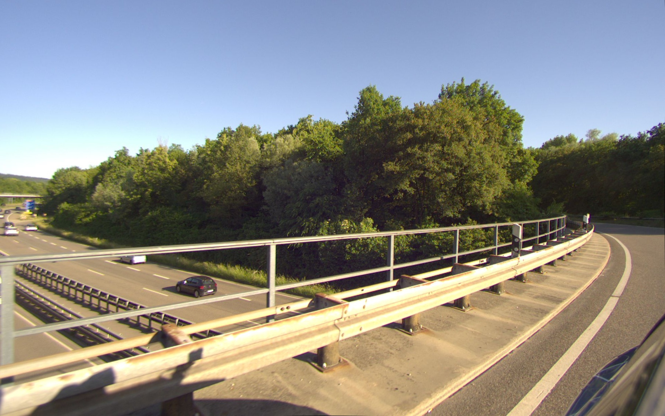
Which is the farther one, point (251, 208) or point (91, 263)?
point (251, 208)

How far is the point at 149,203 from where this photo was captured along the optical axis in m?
57.9

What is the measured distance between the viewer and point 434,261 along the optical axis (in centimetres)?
2706

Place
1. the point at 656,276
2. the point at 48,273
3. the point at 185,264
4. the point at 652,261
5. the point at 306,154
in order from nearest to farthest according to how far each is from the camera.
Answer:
the point at 656,276 → the point at 652,261 → the point at 48,273 → the point at 185,264 → the point at 306,154

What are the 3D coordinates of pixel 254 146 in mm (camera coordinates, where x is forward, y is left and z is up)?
(51285, 10994, 8233)

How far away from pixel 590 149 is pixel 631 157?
956 cm

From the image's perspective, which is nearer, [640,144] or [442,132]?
[442,132]

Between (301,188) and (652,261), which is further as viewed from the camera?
(301,188)

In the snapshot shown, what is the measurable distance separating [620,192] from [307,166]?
5657 cm

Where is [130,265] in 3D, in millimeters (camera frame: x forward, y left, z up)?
(40010, 23012, -6870)

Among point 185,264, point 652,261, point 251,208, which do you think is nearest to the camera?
point 652,261

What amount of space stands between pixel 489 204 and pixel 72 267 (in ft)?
141

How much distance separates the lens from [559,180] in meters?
73.6

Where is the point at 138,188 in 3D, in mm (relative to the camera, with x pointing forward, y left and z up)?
(59182, 32689, 2596)

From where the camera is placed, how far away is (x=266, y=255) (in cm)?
3694

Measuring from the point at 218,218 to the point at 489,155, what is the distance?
34.7 meters

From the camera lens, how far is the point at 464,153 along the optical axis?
95.4ft

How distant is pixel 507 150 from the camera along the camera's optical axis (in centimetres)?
3725

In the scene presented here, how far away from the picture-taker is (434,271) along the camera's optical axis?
26932mm

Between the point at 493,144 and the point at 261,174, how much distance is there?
29575 millimetres

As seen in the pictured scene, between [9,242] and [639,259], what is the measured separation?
74905 mm

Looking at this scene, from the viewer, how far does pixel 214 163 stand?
1810 inches

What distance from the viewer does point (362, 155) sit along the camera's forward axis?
34.8 meters
